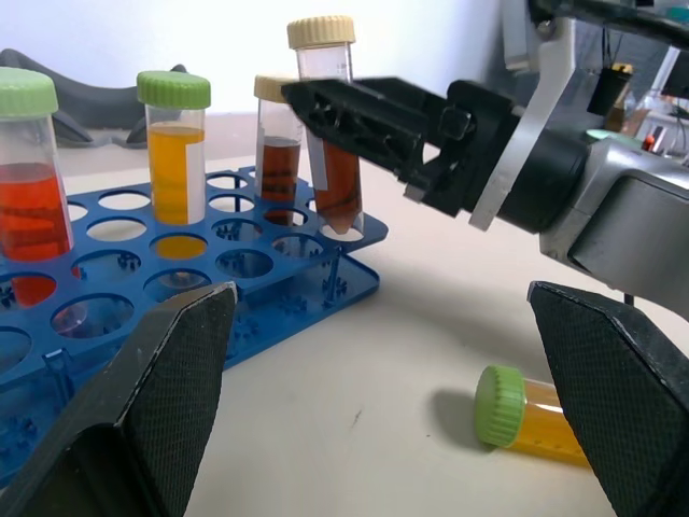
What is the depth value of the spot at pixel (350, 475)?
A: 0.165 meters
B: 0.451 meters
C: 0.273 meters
A
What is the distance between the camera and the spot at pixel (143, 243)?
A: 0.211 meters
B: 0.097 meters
A
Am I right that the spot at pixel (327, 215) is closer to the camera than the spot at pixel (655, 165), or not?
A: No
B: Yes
A
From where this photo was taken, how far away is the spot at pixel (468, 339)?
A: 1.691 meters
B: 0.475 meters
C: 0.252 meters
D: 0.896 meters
C
